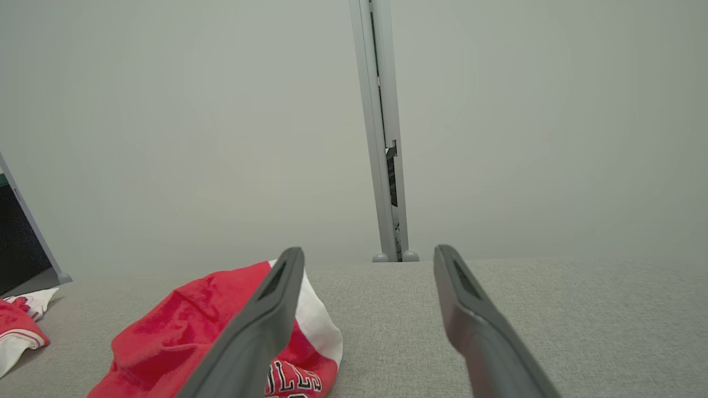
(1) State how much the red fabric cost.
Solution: Can't tell from the photo
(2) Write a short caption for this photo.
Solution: Gripper over crumpled red and white fabric
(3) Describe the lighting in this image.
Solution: The lighting is soft and even, with no harsh shadows.
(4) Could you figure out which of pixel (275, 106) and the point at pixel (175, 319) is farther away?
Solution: pixel (275, 106)
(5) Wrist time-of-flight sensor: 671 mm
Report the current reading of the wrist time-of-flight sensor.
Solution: The wrist time-of-flight sensor reads 671 mm.
